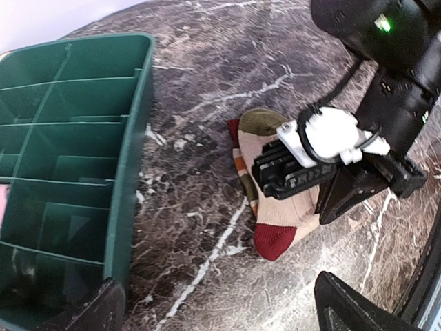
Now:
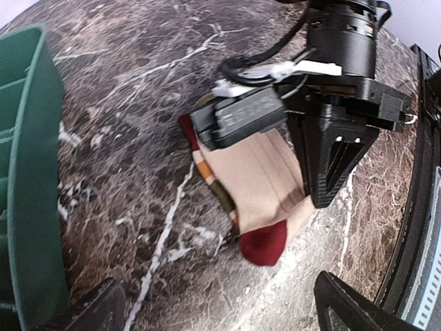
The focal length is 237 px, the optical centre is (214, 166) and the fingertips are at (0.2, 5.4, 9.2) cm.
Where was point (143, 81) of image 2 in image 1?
[225, 104]
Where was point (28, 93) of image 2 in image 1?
[143, 91]
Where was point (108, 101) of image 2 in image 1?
[193, 114]
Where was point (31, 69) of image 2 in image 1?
[144, 71]
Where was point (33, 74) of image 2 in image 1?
[146, 76]
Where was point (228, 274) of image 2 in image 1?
[272, 274]
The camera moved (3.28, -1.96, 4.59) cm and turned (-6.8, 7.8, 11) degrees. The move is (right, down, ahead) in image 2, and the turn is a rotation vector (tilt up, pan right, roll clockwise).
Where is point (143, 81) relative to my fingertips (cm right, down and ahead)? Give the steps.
In image 1: (225, 104)
Lens distortion: too large to triangulate
Depth by eye ≈ 24.2 cm
Right of the camera ≈ -7.8 cm
Down from the camera ≈ -9.3 cm
Offset = (right, down, depth) − fingertips = (-7.8, -9.3, 24.2) − (0.2, 5.4, 9.2) = (-8.0, -14.7, 15.0) cm
Would the fingertips close on that exact spot? no
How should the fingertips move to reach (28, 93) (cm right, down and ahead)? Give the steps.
In image 1: (143, 91)
Lens distortion: too large to triangulate
Depth by eye ≈ 13.0 cm
Right of the camera ≈ -13.6 cm
Down from the camera ≈ -5.3 cm
Offset = (right, down, depth) − fingertips = (-13.6, -5.3, 13.0) − (0.2, 5.4, 9.2) = (-13.8, -10.7, 3.8) cm
Would the fingertips close on that exact spot? no
